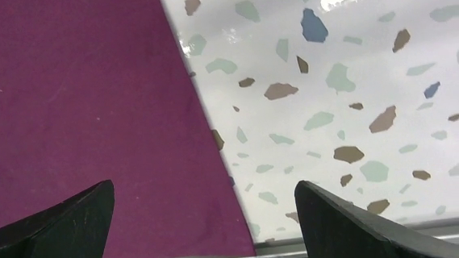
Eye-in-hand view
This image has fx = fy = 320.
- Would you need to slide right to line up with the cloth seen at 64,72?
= No
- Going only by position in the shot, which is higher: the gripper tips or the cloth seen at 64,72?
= The cloth seen at 64,72
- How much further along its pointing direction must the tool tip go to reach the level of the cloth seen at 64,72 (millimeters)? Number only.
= 99
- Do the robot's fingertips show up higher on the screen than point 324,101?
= No
